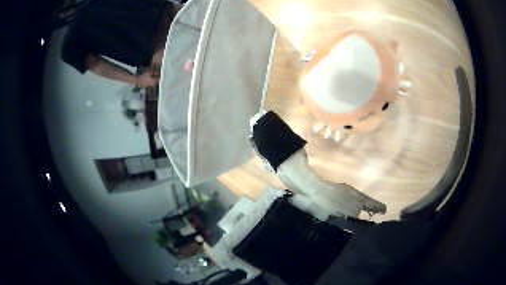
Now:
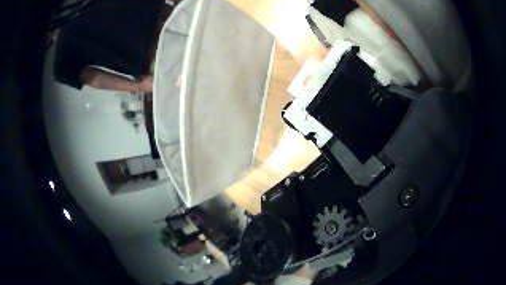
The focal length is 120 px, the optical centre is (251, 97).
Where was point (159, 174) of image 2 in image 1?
[158, 174]
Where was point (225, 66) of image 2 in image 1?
[233, 44]
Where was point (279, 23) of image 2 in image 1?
[280, 17]
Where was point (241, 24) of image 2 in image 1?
[247, 13]
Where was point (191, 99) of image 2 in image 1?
[204, 67]
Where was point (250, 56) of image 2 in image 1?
[255, 41]
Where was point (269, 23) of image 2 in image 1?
[271, 17]
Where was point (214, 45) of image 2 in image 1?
[225, 25]
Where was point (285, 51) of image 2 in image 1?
[285, 41]
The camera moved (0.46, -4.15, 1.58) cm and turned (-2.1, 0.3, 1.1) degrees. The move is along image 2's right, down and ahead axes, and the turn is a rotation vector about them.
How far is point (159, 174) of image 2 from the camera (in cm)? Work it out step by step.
In image 1: (158, 174)
Lens distortion: too large to triangulate
Depth ~ 211.8 cm
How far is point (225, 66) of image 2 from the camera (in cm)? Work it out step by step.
In image 1: (233, 44)
Lens distortion: small
With the camera's turn undone = (233, 44) rotated by (2.1, -0.3, -1.1) degrees = (231, 39)
Disparity in y = 39 - 66 = -27 px
Pixels from centre = 39 - 97 = -58 px
Depth = (focal length * move down - pixels from centre * move ahead) / disparity = (120 * (-4.15) - (-58) * 1.58) / (-27) = (-498 - (-91.64)) / (-27) = -406.36 / (-27) = 15.1 cm
